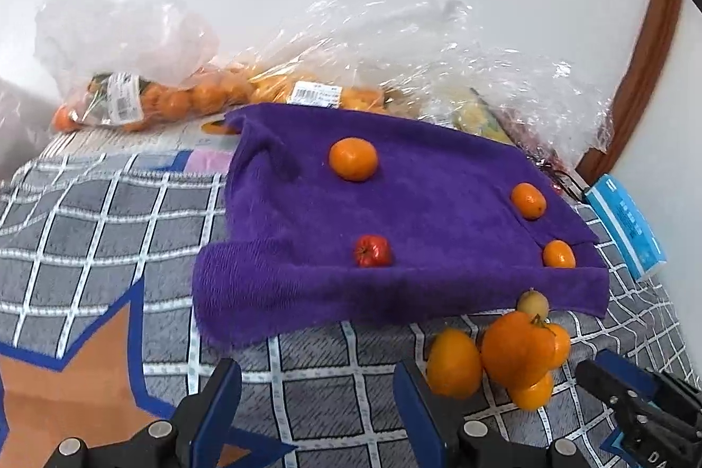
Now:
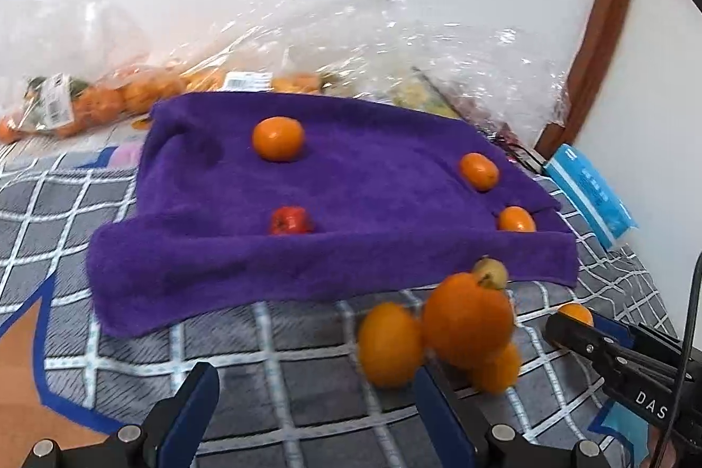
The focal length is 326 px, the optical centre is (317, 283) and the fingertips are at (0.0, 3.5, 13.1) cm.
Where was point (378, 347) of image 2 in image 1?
[445, 366]
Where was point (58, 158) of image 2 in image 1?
[130, 158]
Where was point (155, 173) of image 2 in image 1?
[245, 190]
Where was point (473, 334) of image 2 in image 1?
[523, 363]
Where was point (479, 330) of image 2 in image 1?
[528, 360]
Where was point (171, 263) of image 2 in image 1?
[278, 287]
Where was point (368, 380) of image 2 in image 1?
[435, 394]
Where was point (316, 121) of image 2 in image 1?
[385, 141]
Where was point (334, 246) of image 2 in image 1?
[417, 280]
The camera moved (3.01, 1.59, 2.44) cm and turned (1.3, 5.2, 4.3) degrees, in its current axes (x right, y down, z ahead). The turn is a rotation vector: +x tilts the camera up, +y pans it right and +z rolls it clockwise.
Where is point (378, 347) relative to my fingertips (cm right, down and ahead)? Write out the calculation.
In image 1: (445, 366)
Lens distortion: too large to triangulate
Depth by eye ≈ 13.7 cm
Right of the camera = (x − centre x) × depth ÷ focal length = (378 − 317) × 13.7 ÷ 326 = 2.6 cm
Down from the camera = (y − centre y) × depth ÷ focal length = (347 − 283) × 13.7 ÷ 326 = 2.7 cm
From the fingertips = (right, down, depth) − fingertips = (2.6, 2.7, 13.7) − (0.0, 3.5, 13.1) = (2.6, -0.8, 0.6) cm
Would the fingertips close on that exact spot? maybe
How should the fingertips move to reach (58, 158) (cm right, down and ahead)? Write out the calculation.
In image 1: (130, 158)
Lens distortion: too large to triangulate
Depth by eye ≈ 19.3 cm
Right of the camera ≈ -21.7 cm
Down from the camera ≈ -10.4 cm
From the fingertips = (right, down, depth) − fingertips = (-21.7, -10.4, 19.3) − (0.0, 3.5, 13.1) = (-21.7, -13.9, 6.2) cm
Would the fingertips close on that exact spot? no
